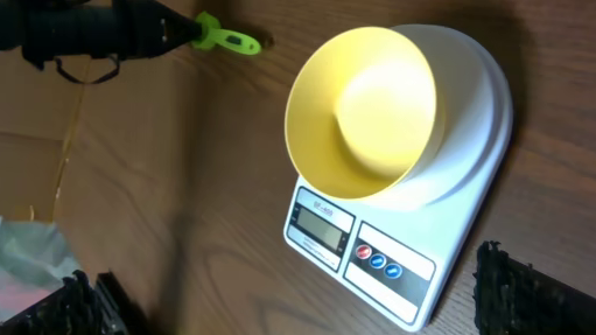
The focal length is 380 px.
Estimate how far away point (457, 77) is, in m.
0.25
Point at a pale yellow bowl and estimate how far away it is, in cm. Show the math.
Position in the image: (363, 120)
Endpoints: (325, 43), (396, 184)
Size in pixels = √((396 − 325)² + (184 − 43)²) = 158 px
True size ≈ 11.5 cm
Depth = focal length × true size ÷ size in pixels = 380 × 11.5 ÷ 158 = 27.7 cm
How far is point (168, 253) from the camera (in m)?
0.55
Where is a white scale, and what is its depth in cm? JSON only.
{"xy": [384, 241], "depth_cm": 29.7}
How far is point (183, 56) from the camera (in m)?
0.58
